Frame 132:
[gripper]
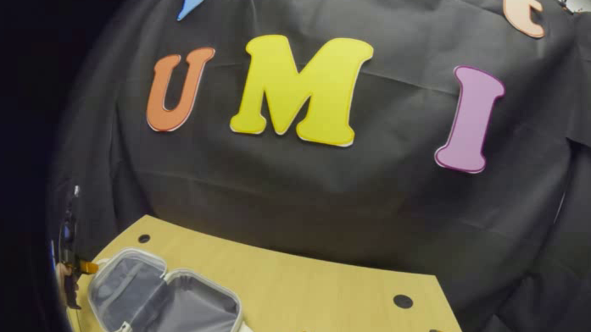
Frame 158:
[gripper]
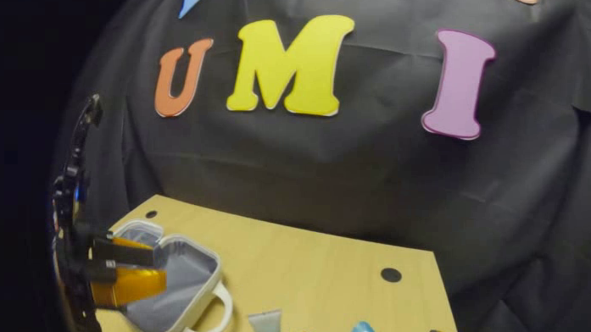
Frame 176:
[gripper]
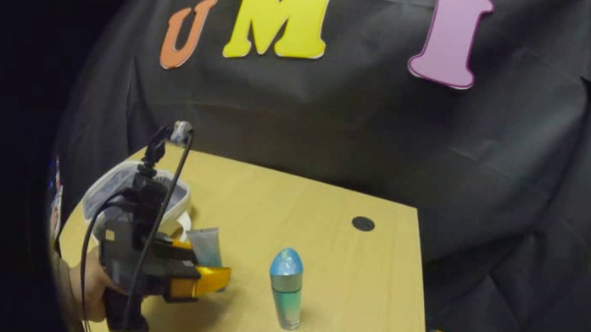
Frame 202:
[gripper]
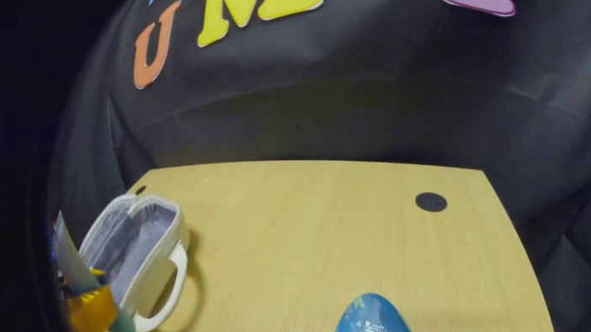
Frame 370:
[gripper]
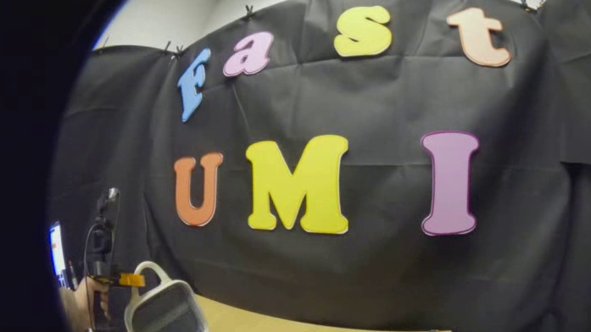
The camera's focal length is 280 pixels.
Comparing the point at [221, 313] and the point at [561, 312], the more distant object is the point at [221, 313].
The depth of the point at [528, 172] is 55.8 cm.
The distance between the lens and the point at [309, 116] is 83.1 cm.
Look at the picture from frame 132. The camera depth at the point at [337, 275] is 66.0 cm.
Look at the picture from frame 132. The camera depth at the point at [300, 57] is 66.9 cm.
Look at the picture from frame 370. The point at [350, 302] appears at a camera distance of 70.4 cm.
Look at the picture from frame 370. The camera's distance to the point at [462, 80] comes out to 65.8 cm.
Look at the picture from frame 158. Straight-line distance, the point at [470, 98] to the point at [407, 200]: 35.4 cm.
